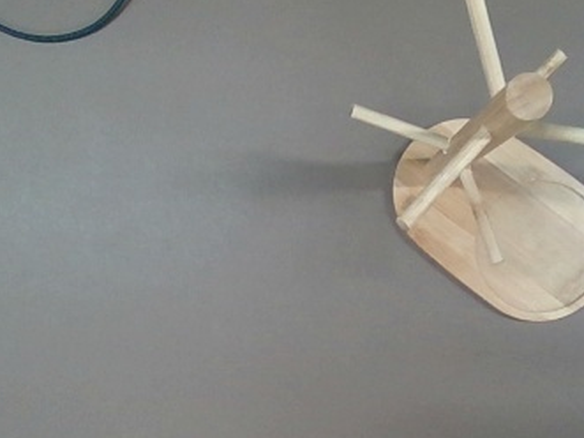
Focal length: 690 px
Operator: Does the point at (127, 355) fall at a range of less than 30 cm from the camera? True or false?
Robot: false
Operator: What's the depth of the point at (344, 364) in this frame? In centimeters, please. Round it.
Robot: 63 cm
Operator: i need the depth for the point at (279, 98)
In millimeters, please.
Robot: 645 mm
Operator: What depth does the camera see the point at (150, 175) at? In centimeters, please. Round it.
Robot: 65 cm
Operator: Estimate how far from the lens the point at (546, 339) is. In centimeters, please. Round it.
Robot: 62 cm
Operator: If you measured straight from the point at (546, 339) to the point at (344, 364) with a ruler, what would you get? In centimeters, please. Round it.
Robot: 19 cm
